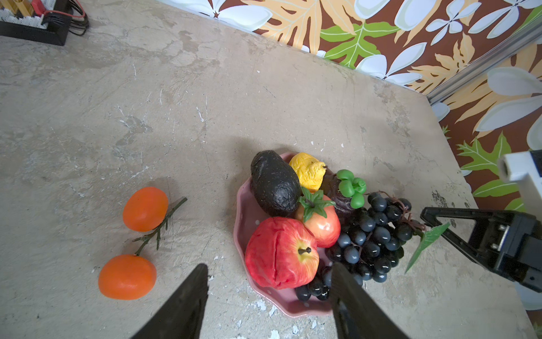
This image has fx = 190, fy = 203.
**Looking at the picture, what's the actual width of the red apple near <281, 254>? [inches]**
2.9 inches.

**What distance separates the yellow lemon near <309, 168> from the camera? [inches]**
9.8 inches.

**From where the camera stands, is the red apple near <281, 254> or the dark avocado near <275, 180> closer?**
The red apple.

